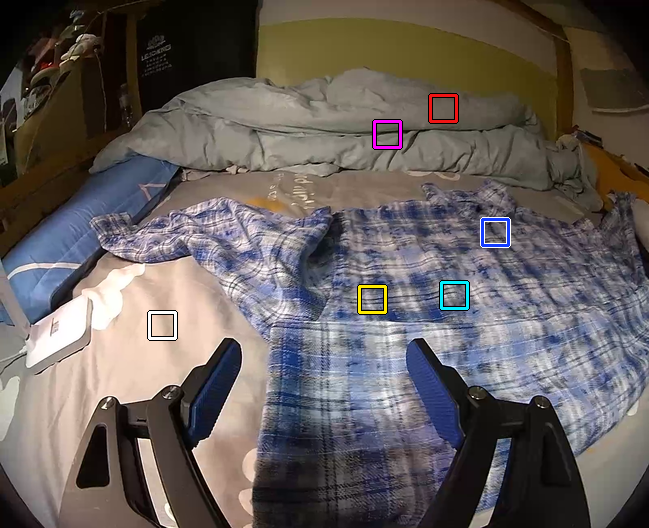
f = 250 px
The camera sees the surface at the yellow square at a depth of 23.0 cm.
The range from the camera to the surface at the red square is 48.3 cm.
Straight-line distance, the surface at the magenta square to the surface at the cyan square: 47.1 cm.
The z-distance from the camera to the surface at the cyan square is 22.6 cm.
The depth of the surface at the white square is 19.9 cm.
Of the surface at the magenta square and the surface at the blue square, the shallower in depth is the surface at the blue square.
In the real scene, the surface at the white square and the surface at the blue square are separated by 44.7 cm, point to point.
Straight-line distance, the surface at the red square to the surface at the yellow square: 57.7 cm.
